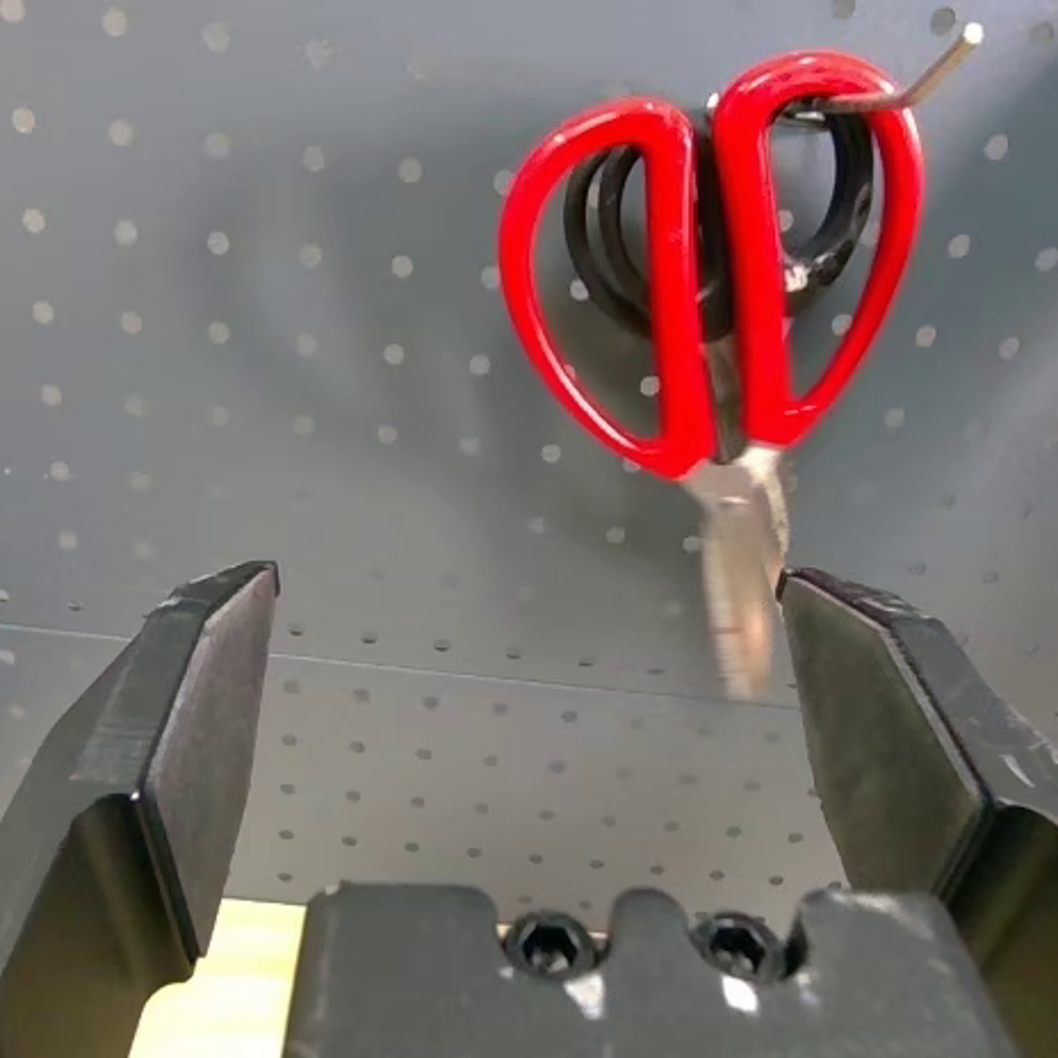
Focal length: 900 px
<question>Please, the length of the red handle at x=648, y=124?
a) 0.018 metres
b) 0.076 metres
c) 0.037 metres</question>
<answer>b)</answer>
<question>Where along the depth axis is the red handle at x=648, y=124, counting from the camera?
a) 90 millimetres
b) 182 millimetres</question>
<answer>b)</answer>
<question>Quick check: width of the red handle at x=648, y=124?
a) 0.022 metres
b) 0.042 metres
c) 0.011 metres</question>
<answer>b)</answer>
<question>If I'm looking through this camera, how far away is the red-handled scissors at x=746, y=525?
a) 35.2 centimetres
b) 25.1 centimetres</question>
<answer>b)</answer>
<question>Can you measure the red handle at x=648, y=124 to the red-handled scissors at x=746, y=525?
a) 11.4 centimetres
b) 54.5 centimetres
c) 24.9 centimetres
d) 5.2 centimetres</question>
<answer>a)</answer>
